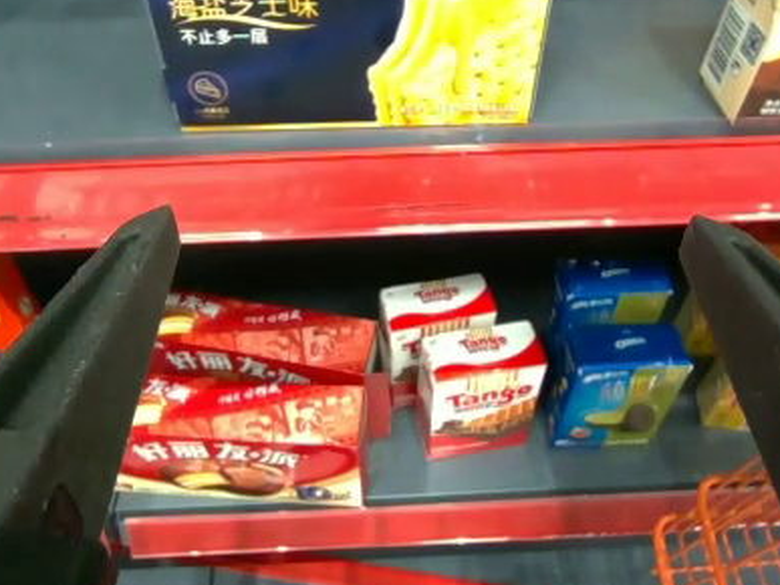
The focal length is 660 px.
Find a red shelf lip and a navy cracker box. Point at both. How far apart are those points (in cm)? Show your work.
Red shelf lip: pixel (559, 184), depth ~ 33.3 cm
Navy cracker box: pixel (353, 1), depth ~ 26.7 cm
Difference across the image ~ 12.2 cm
Depth difference = 33.3 - 26.7 = 6.6 cm
Straight-line distance = sqrt(difference across the image**2 + depth difference**2) = sqrt(12.2**2 + 6.6**2) = 13.9 cm
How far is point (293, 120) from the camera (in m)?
0.309
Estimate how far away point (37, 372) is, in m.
0.082
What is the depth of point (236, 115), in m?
0.304
